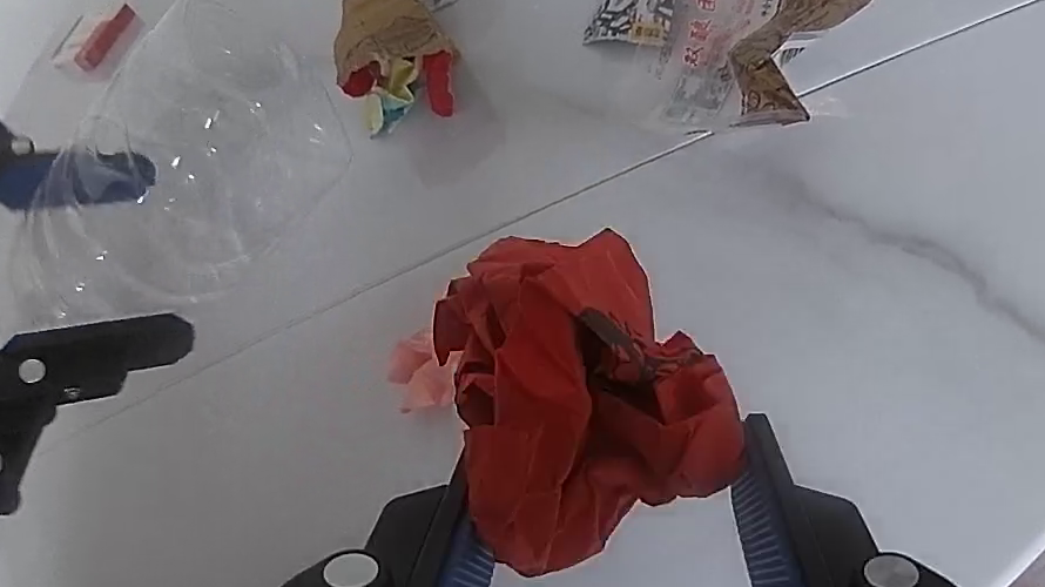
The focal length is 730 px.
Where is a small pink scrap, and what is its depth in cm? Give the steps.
Location: (415, 365)
Endpoints: (417, 409), (428, 329)
Span in pixels = sqrt((428 - 417)^2 + (409 - 329)^2) = 81 px
Physical span: about 3.5 cm
Depth = focal length * physical span / span in pixels = 730 * 3.5 / 81 = 31.5 cm
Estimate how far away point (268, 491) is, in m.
0.300
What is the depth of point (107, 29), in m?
0.621
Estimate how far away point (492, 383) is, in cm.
9.6
